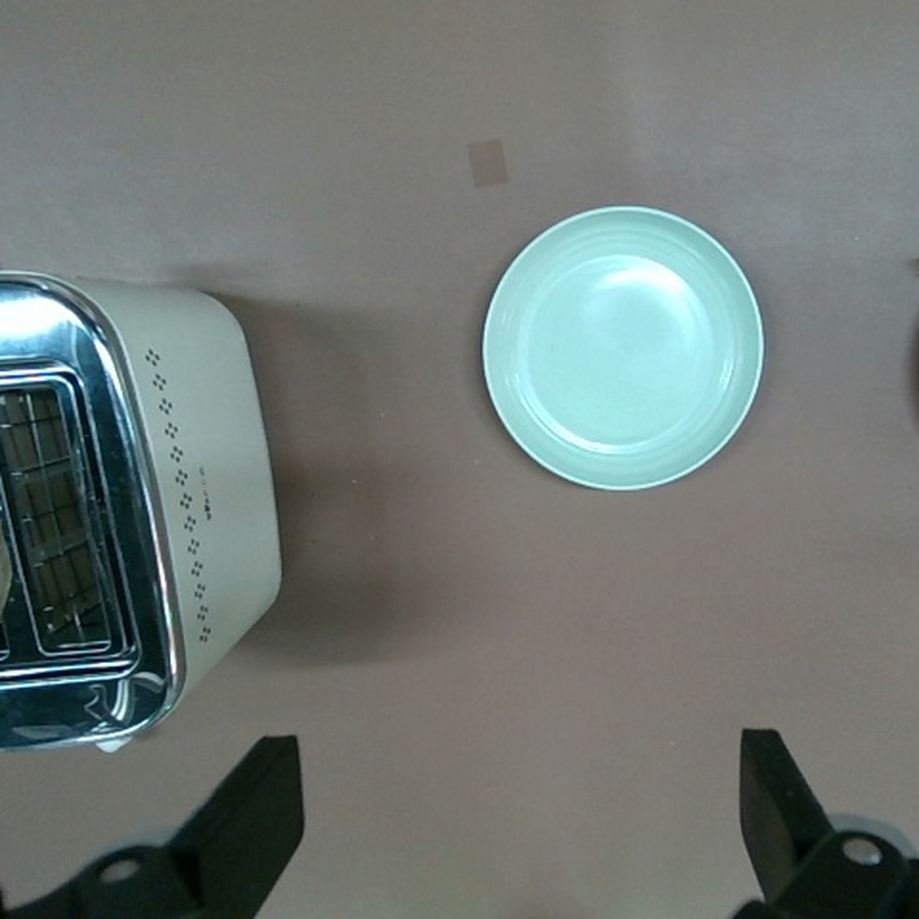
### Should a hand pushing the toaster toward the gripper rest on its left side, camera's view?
yes

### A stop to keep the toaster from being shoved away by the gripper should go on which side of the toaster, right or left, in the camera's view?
left

